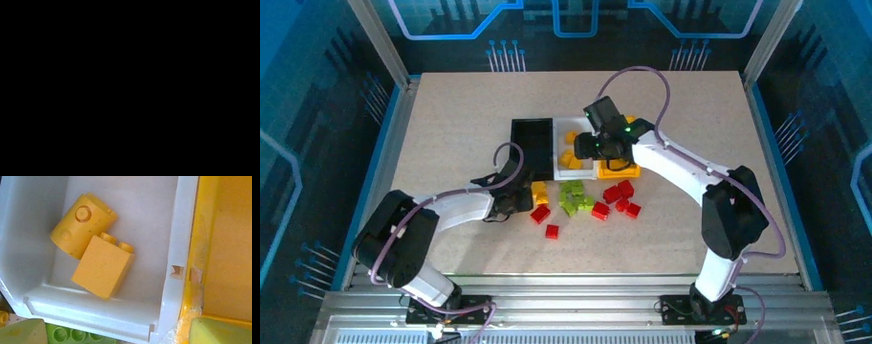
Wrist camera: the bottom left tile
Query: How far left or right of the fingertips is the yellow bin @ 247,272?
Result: right: 100 mm
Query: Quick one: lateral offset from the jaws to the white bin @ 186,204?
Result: right: 37 mm
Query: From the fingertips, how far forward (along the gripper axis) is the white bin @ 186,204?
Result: 66 mm
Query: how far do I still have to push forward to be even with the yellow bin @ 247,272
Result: 98 mm
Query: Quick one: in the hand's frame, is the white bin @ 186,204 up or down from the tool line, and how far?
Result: up: 24 mm
